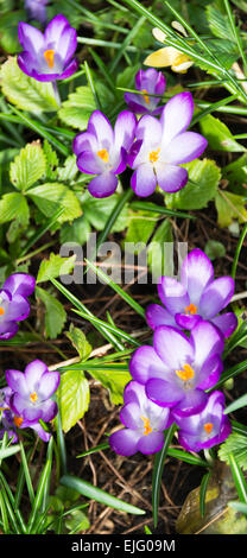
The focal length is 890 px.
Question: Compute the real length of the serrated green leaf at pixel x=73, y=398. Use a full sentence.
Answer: The estimated length of the serrated green leaf at pixel x=73, y=398 is 3.7 cm.

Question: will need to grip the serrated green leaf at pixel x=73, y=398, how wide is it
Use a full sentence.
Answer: The serrated green leaf at pixel x=73, y=398 has a width of 1.9 cm.

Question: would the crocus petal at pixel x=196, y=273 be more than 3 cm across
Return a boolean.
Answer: False

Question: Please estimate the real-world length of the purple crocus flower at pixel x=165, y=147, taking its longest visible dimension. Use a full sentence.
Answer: Lengthwise, the purple crocus flower at pixel x=165, y=147 comes in at around 6.7 cm.

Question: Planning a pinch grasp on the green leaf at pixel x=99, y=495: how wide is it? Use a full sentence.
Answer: To fit around the green leaf at pixel x=99, y=495, the fingers should spread 0.8 cm.

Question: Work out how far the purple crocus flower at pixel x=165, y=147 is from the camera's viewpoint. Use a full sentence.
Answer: The purple crocus flower at pixel x=165, y=147 sits 53.5 cm from the camera.

